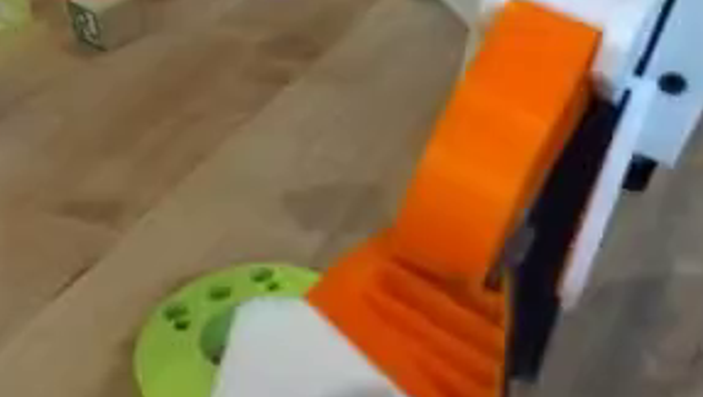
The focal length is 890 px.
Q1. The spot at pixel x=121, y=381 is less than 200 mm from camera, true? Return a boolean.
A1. False

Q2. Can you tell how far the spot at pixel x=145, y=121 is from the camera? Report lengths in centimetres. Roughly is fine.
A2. Estimated at 53 cm.

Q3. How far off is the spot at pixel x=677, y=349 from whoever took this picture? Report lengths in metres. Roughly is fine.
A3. The camera is 0.37 m from the spot at pixel x=677, y=349.

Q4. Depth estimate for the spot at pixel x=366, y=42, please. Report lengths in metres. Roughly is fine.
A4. Close to 0.59 m.

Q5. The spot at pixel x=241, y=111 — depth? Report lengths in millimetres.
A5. About 537 mm.

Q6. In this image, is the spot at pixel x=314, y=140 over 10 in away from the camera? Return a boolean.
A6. True

